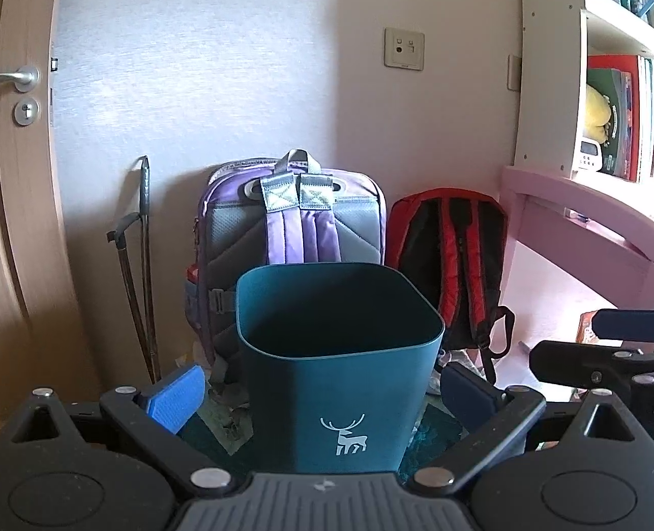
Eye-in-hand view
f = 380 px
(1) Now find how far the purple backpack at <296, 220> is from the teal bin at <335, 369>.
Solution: ~26.7 cm
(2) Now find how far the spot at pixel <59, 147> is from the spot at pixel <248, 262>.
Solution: ~49.5 cm
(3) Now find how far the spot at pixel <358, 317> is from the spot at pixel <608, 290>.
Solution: ~42.2 cm
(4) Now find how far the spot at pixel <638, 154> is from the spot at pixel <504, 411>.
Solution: ~82.6 cm
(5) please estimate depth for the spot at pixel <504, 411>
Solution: ~8.0 cm
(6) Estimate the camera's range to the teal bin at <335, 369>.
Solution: ~33.2 cm
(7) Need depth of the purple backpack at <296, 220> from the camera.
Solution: ~54.2 cm
